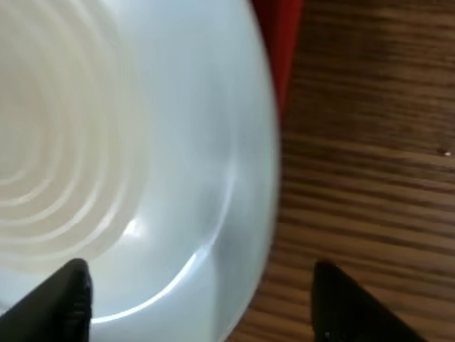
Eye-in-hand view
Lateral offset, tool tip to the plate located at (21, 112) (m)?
Left 0.055 m

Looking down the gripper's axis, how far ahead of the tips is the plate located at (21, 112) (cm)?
5.1 cm

